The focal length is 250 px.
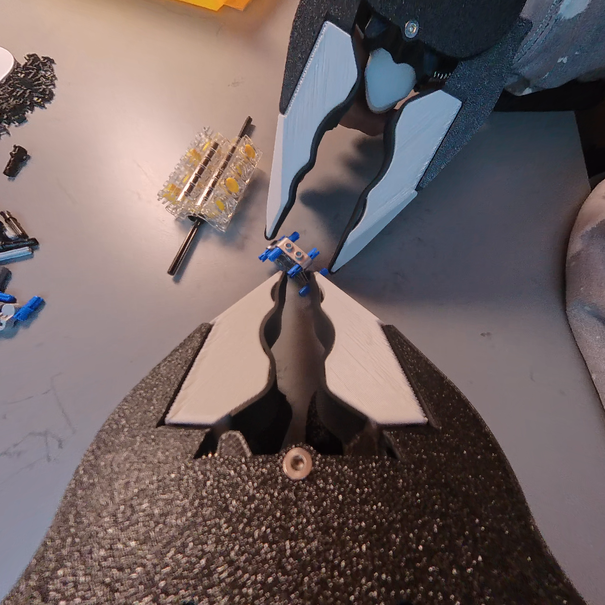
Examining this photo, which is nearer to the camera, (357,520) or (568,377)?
(357,520)

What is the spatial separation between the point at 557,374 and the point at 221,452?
0.20m

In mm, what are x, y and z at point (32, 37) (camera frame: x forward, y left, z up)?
(239, 255, 249)

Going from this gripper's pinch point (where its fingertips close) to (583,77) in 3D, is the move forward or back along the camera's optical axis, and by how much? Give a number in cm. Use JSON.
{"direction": "forward", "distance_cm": 7.1}

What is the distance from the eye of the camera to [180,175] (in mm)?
170

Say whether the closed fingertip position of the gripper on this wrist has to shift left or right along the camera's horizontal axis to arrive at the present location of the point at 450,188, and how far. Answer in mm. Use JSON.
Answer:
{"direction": "right", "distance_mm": 119}

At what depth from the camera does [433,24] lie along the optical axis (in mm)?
108

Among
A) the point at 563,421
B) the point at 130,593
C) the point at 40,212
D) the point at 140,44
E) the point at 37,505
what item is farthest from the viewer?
the point at 140,44

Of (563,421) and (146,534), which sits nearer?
(146,534)

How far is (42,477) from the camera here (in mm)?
127

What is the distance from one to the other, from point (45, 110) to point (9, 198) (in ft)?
0.30

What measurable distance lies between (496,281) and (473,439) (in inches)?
6.24

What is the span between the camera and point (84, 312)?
15.6 cm

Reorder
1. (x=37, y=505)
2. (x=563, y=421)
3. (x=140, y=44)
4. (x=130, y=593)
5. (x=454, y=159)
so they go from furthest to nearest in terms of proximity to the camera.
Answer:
(x=140, y=44) → (x=454, y=159) → (x=563, y=421) → (x=37, y=505) → (x=130, y=593)

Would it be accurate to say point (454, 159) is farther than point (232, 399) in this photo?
Yes

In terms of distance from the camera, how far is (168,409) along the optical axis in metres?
0.07

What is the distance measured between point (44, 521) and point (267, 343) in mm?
144

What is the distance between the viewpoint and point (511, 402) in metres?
0.15

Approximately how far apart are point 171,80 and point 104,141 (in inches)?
3.45

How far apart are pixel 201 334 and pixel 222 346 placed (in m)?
0.01

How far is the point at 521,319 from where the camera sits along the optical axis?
16.9cm

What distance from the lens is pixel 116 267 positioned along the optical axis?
0.17m

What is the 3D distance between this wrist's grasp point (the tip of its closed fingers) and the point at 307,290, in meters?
0.01

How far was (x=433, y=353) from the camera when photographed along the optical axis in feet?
0.52

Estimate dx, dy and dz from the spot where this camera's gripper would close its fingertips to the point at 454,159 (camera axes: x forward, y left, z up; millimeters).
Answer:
(62, -129, 107)

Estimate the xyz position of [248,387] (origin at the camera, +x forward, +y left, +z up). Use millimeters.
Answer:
(72, 15, -24)

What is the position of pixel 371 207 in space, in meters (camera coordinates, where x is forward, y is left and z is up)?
(0.142, -0.038, 0.053)
